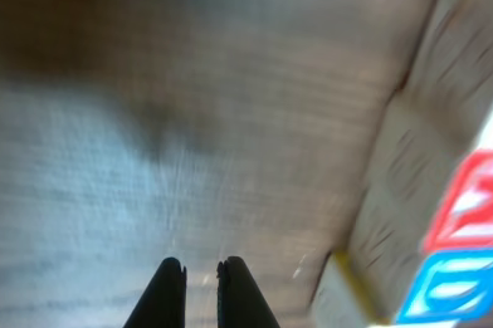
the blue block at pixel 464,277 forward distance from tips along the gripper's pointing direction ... 1.0 cm
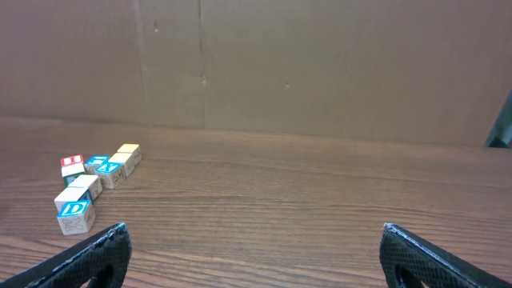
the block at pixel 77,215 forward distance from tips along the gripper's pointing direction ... 17.8 cm
